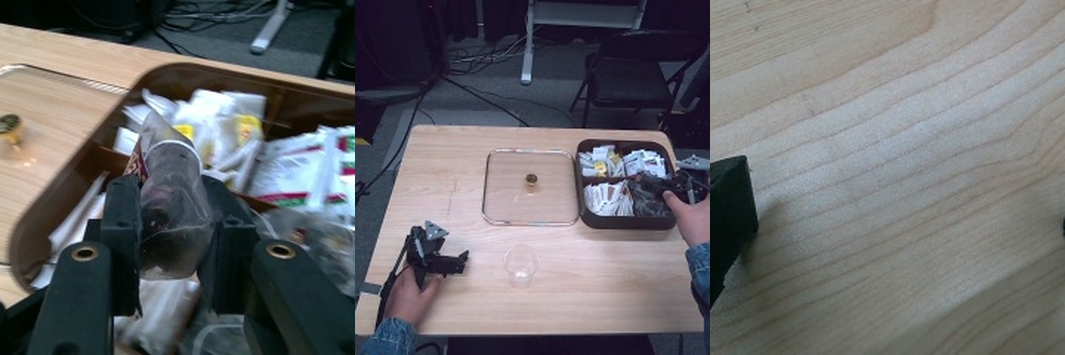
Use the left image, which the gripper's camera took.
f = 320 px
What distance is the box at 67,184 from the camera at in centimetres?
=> 24.1 centimetres
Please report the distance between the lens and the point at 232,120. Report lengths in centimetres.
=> 29.2 centimetres
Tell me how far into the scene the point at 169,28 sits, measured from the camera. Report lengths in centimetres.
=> 177.4 centimetres
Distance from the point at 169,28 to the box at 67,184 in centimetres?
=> 174.1 centimetres
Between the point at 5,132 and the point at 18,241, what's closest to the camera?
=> the point at 18,241
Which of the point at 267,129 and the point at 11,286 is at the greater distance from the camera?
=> the point at 267,129
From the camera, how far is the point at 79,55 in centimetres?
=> 45.5 centimetres
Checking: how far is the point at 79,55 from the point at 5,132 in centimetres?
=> 19.6 centimetres
